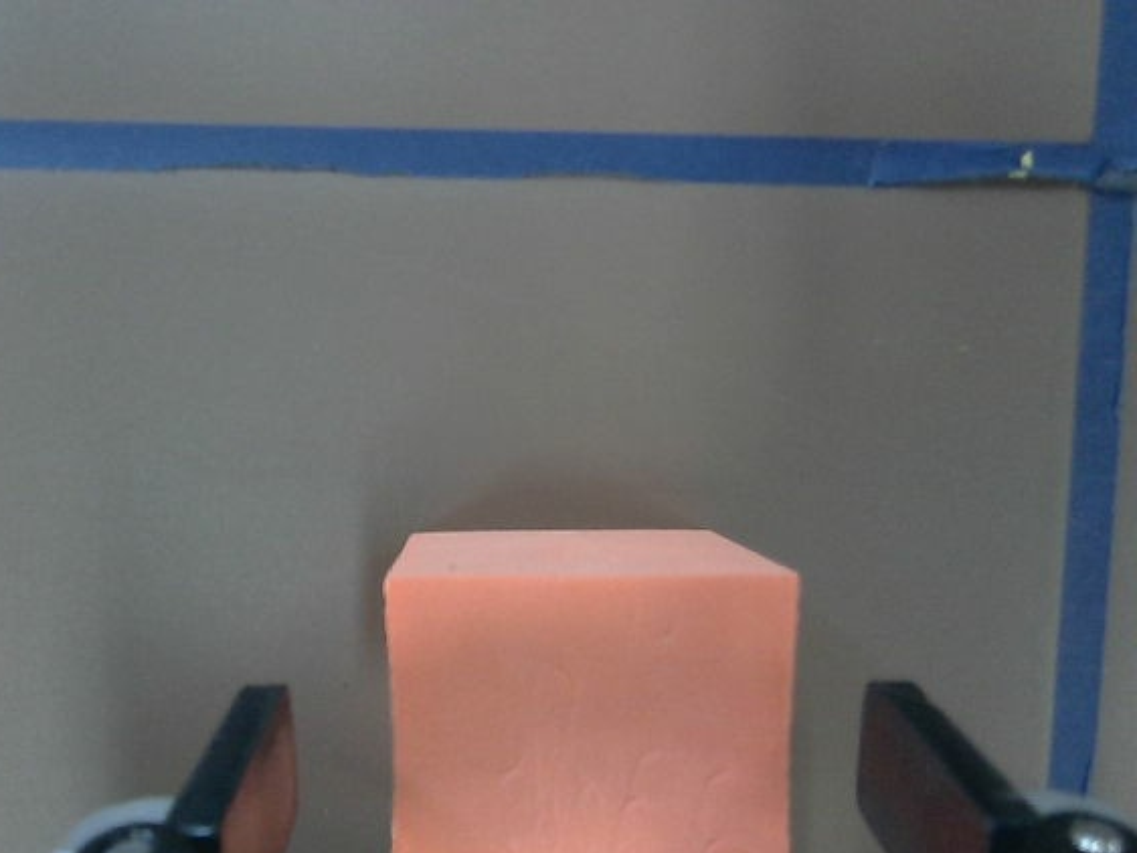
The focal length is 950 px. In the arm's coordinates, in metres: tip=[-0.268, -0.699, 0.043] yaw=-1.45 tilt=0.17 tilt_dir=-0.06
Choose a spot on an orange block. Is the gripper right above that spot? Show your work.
Orange block: pixel (591, 682)
Spot straight below the gripper: (574, 711)
Error right in the image ≈ 0.001 m
Error up in the image ≈ 0.010 m
Image right, in the arm's axes = (cos(yaw), sin(yaw)) = (cos(-1.45), sin(-1.45)) = (0.121, -0.993)
Image up, in the arm's axes = (-sin(yaw), cos(yaw)) = (0.993, 0.121)
Move = error right × image right + error up × image up = 0.001 × (0.121, -0.993) + 0.010 × (0.993, 0.121) = (0.010, 0.000) m
Goal = tip + move = (-0.268, -0.699) + (0.010, 0.000) = (-0.258, -0.699) m
Length of the move = √(0.010² + 0.000²) = 0.010 m
Lined up (within 0.02 m)? 0.010 < 0.02, so yes
